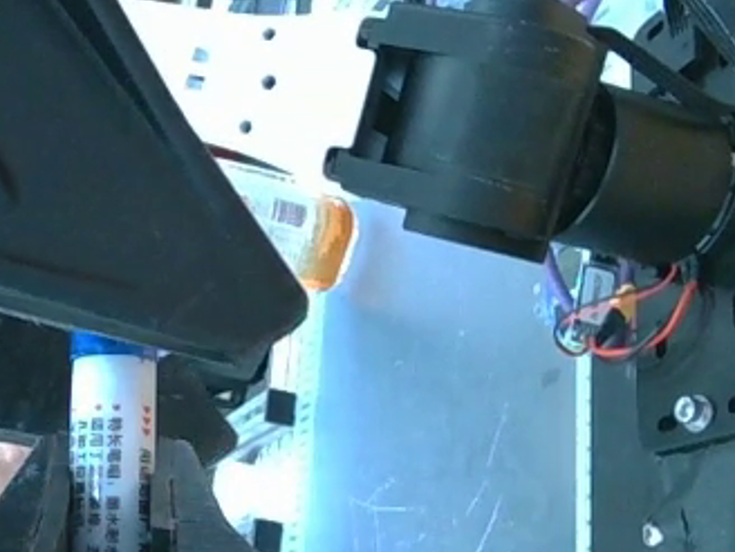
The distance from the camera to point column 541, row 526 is 46.4 cm.
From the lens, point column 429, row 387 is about 59.9 cm away.
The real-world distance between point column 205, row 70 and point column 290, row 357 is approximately 50.7 cm.
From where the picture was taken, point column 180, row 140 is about 11.5 cm away.
